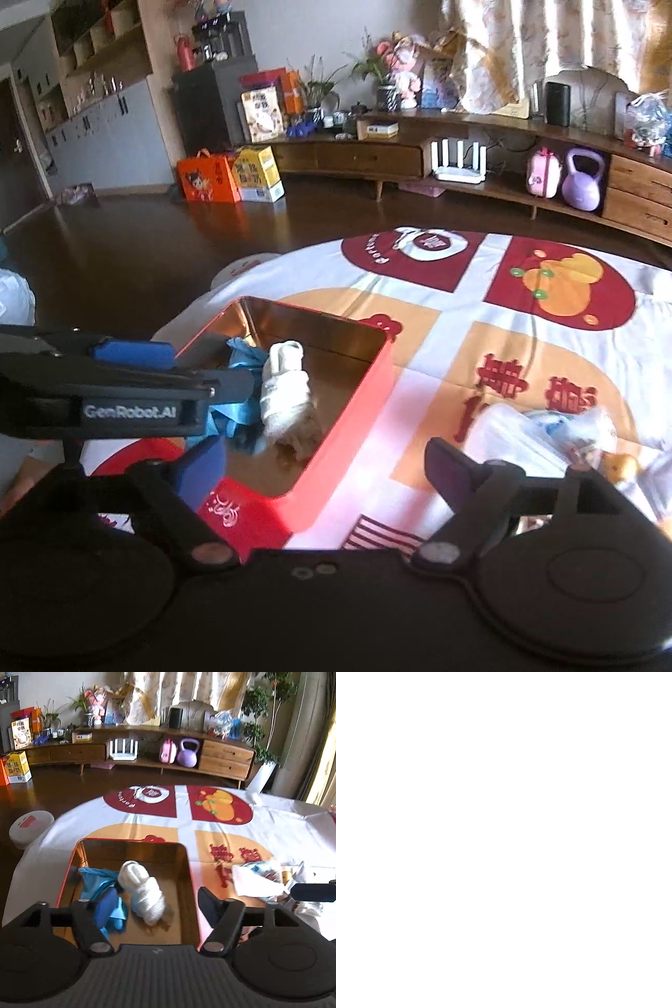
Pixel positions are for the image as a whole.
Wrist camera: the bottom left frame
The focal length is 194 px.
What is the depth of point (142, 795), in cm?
54.9
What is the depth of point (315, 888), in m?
0.13
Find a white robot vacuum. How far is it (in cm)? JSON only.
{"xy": [30, 827], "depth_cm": 85.4}
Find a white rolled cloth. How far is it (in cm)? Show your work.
Position in the image: (143, 892)
Opposite edges: (130, 898), (158, 884)
Size in pixels = sqrt((158 - 130)**2 + (898 - 884)**2) = 31 px
True size ~ 4.4 cm
Depth = focal length * true size / size in pixels = 194 * 4.4 / 31 = 27.5 cm
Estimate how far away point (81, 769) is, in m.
1.68
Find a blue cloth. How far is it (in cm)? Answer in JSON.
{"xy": [97, 881], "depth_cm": 28.2}
